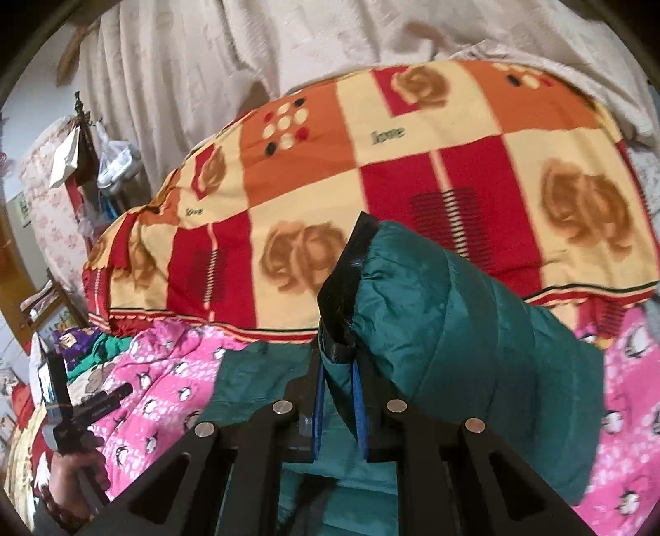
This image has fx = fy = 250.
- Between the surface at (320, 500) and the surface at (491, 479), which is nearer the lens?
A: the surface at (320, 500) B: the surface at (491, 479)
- B
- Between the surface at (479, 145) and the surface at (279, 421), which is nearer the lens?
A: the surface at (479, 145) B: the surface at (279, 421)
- B
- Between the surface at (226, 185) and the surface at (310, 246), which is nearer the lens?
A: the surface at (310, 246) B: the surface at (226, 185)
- A
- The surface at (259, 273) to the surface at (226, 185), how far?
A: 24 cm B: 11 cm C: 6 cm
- A
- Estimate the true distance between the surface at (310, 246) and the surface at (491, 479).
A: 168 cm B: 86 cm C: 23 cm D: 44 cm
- D
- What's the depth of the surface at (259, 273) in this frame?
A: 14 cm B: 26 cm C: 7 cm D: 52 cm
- D
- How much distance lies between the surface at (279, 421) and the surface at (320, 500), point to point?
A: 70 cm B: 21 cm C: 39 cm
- B
